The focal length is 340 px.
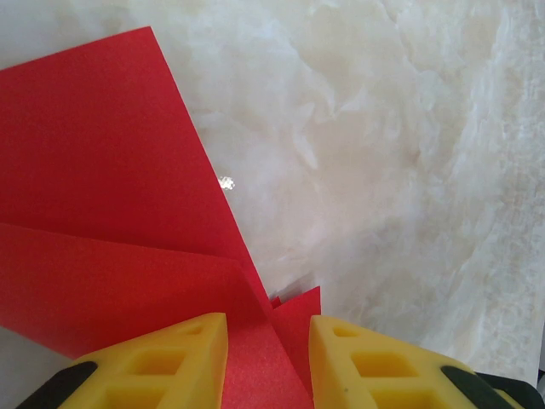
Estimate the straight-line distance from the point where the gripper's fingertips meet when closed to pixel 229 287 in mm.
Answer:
22

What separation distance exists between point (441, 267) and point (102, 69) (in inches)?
8.84

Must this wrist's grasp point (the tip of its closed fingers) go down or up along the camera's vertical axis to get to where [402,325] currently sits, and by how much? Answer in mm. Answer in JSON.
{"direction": "down", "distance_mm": 36}

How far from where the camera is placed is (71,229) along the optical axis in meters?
0.082

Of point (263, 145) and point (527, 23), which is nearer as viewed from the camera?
point (263, 145)

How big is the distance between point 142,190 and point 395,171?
13.1cm

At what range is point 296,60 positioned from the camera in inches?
4.84

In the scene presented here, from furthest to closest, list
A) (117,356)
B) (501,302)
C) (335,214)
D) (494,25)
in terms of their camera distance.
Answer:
(501,302) > (494,25) > (335,214) > (117,356)

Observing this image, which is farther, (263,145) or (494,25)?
(494,25)

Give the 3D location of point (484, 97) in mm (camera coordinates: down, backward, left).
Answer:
(-79, -238, -156)

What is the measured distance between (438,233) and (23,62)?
8.76 inches

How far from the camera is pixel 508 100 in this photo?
0.270 metres

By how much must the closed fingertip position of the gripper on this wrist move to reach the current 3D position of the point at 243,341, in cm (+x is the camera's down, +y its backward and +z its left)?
(1.2, -2.2, 0.9)

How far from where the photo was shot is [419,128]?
184 mm

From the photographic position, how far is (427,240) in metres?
0.205

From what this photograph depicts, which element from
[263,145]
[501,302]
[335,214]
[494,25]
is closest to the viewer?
[263,145]

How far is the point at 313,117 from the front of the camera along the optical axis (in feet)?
0.432

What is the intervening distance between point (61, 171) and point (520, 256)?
41.5 cm

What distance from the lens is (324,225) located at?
0.468 ft

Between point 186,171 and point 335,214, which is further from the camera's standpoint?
point 335,214

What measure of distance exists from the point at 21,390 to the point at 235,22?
0.380 ft

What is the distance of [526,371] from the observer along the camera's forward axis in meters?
0.422

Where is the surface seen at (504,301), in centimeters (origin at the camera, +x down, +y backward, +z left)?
(9.3, -32.7, -23.5)

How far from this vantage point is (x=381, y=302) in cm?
17.9

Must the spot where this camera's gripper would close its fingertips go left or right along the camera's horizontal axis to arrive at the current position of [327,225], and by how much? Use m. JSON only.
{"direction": "right", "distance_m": 0.025}

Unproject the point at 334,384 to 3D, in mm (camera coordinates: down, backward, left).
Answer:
(34, -63, -13)

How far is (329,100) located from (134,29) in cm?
7.8
